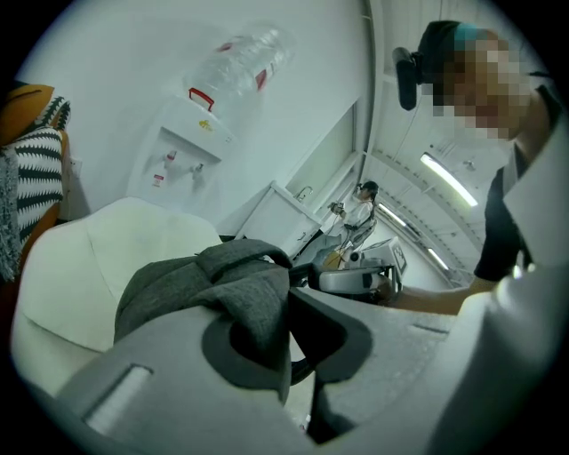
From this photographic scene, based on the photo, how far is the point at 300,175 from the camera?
187.9cm

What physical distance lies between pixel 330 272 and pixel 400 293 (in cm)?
12.5

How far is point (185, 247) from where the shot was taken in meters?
0.350

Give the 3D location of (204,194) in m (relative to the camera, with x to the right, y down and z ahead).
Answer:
(-0.346, -0.136, 0.527)

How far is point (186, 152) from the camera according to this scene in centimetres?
35.6

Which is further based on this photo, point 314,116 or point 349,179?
point 349,179

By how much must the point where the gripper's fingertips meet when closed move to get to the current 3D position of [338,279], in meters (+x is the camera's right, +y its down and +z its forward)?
(0.060, 0.016, 0.048)

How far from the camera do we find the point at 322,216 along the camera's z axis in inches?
158.23

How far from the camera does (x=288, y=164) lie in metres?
1.272

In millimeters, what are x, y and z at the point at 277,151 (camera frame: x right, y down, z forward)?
(-58, -625, 1052)

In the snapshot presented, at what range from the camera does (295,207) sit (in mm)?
1161

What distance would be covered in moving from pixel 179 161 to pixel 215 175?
0.160 m

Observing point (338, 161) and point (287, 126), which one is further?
point (338, 161)

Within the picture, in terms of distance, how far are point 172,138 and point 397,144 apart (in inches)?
130.51

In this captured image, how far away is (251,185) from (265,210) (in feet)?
0.928

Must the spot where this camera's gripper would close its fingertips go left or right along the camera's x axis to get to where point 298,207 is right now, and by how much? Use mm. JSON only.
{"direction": "right", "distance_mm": 108}

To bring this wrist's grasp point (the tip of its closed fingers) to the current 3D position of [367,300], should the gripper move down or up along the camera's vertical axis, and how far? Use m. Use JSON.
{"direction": "down", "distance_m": 0.061}

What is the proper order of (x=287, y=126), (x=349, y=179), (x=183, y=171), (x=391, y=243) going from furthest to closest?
(x=349, y=179) → (x=287, y=126) → (x=183, y=171) → (x=391, y=243)

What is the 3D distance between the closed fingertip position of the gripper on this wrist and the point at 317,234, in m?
2.088

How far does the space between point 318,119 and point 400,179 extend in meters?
3.066

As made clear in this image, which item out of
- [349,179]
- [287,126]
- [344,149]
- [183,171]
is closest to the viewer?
[183,171]

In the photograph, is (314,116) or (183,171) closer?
(183,171)

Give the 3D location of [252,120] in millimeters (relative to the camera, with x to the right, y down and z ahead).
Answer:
(-206, -665, 712)

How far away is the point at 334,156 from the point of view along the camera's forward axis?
7.566ft

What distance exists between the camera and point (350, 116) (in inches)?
68.74

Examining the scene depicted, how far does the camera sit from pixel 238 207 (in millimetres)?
1160

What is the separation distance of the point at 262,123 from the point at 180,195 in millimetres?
711
